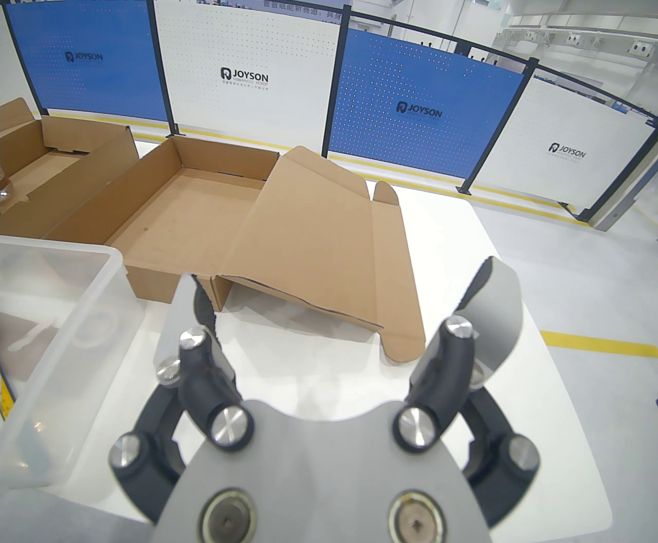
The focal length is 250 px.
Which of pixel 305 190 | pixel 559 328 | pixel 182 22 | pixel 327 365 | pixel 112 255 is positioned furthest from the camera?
pixel 182 22

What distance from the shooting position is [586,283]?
1712 mm

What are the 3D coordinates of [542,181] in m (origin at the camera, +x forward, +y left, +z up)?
(2.329, -2.113, 0.789)

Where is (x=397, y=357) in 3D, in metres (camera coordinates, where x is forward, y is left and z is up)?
(0.283, -0.079, -0.111)

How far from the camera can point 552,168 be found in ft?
7.303

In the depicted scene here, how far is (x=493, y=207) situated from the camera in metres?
2.272

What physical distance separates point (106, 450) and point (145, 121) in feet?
9.970

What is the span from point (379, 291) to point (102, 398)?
1.093 ft

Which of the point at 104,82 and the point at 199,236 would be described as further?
the point at 104,82

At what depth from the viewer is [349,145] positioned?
232.4 cm

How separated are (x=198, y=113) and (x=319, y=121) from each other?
1.132m

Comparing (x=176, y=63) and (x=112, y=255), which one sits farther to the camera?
(x=176, y=63)

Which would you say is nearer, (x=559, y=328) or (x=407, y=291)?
(x=407, y=291)

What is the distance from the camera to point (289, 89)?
202.5cm

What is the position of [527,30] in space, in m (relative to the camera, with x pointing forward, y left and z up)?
(2.060, -1.862, 2.172)

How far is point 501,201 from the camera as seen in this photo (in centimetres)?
239.4

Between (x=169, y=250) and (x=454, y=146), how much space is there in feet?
8.356

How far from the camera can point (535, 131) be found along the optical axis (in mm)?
2030

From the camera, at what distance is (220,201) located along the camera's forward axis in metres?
0.446

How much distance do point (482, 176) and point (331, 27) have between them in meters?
1.862

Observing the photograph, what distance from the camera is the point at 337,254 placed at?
1.142 feet

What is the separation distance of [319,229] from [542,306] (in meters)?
1.781

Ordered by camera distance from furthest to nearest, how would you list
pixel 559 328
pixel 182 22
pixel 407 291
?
pixel 182 22
pixel 559 328
pixel 407 291
